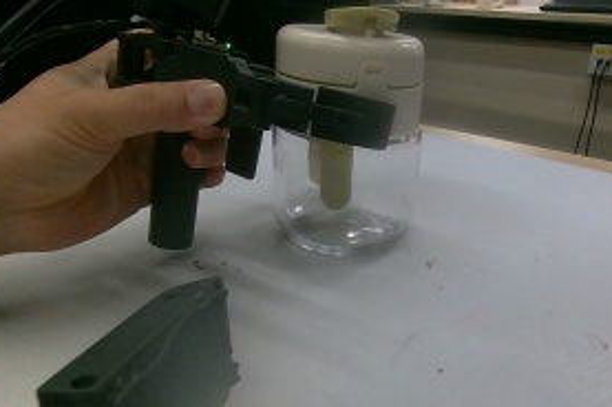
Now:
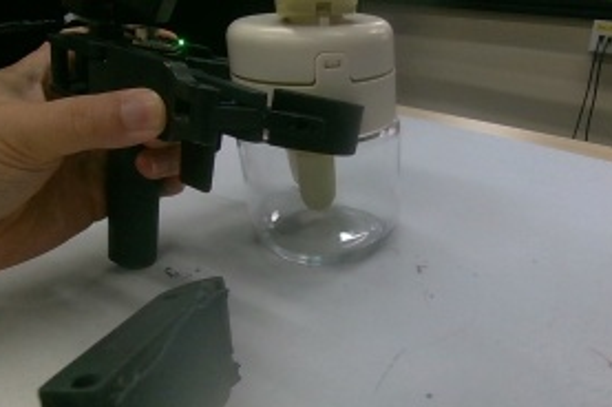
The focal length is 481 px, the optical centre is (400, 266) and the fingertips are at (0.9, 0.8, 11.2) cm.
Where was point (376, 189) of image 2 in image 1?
[391, 192]
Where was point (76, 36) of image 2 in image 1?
[143, 35]
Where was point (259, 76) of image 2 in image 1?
[306, 75]
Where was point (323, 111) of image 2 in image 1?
[363, 108]
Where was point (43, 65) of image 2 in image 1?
[107, 60]
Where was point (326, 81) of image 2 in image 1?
[366, 85]
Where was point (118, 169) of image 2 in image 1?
[164, 159]
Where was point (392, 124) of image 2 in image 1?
[413, 133]
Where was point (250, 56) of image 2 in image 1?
[300, 57]
